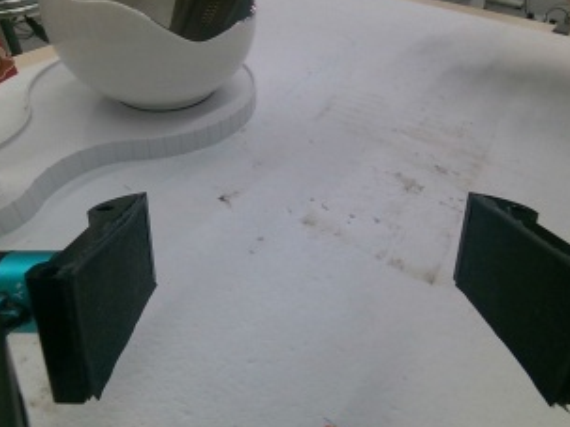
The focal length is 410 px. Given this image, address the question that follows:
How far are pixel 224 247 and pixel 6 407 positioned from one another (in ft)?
0.545

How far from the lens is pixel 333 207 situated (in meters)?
0.239

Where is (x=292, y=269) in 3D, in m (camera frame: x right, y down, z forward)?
(0.003, 0.028, 0.203)

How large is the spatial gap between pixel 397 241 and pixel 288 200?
6.5 centimetres

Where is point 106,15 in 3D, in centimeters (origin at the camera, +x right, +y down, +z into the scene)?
(-9.4, -10.4, 21.0)

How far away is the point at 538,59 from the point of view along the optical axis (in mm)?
443

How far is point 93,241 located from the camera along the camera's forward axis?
7.3 cm

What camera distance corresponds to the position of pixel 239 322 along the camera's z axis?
0.585 feet

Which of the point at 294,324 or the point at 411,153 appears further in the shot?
the point at 411,153

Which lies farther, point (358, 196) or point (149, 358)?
point (358, 196)

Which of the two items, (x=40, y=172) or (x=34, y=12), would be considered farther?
(x=34, y=12)

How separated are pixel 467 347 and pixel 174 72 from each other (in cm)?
21.1

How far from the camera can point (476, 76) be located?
1.305 ft

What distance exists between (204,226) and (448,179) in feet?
0.526

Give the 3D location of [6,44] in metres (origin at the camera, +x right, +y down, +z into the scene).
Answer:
(-0.730, -0.444, 1.033)

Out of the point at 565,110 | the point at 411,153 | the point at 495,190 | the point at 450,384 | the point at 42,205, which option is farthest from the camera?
the point at 565,110

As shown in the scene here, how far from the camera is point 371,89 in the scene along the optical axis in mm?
358

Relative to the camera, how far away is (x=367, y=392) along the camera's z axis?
0.528 ft

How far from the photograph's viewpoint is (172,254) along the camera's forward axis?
20.3 centimetres

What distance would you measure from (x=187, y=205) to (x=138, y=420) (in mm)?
116

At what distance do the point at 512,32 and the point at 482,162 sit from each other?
313 mm

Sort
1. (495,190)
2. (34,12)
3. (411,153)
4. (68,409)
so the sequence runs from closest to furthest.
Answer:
(68,409) < (495,190) < (411,153) < (34,12)

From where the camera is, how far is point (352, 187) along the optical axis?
0.254m
